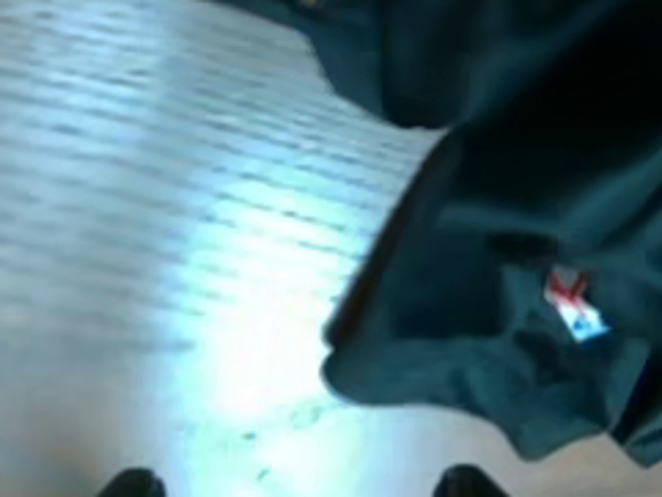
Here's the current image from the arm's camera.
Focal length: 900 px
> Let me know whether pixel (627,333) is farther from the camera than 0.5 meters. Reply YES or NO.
NO.
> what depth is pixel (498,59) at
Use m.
In this image, the depth of pixel (498,59) is roughly 0.172 meters.
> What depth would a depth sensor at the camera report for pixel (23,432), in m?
From the lens, pixel (23,432) is about 0.250 meters away.
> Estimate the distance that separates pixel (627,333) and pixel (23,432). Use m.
A string stretched from pixel (627,333) to pixel (23,432) would measure 0.164 meters.
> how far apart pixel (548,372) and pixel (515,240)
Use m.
Measured in 3D, the distance from pixel (548,372) to pixel (515,240) is 0.051 meters.
